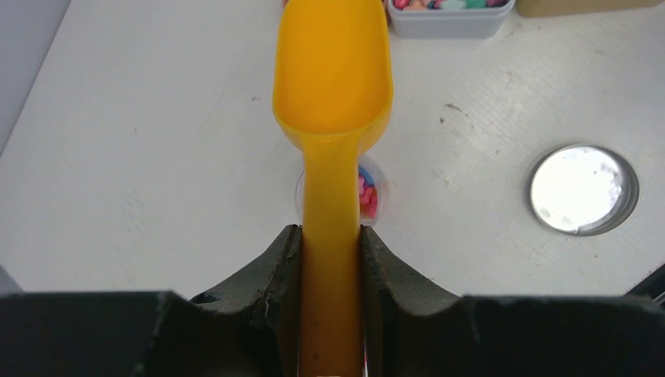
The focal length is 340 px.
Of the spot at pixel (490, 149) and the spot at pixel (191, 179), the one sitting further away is the spot at pixel (191, 179).
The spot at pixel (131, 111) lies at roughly 17.3 in from the camera.
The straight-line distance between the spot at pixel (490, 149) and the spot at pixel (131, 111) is 17.2 in.
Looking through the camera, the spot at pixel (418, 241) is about 14.1 in away.
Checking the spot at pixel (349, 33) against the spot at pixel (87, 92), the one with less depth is the spot at pixel (349, 33).
